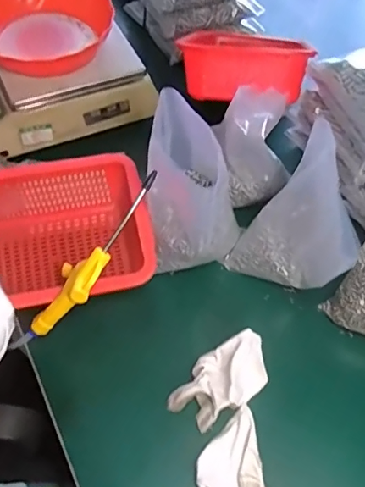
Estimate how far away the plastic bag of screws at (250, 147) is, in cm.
67.9
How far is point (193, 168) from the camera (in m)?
0.59
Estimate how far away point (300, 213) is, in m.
0.56
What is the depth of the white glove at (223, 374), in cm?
59.5
